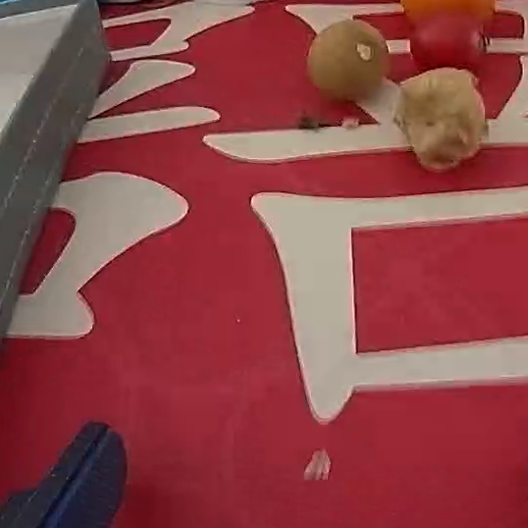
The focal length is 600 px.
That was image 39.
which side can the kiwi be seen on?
right
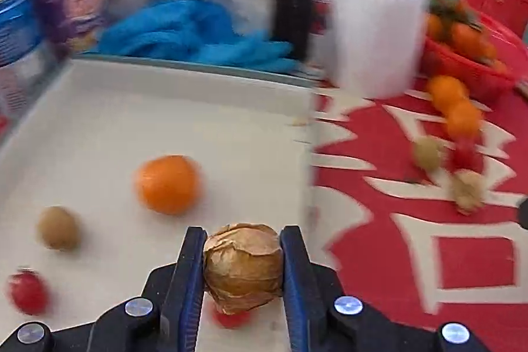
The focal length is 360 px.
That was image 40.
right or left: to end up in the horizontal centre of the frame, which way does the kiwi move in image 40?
right
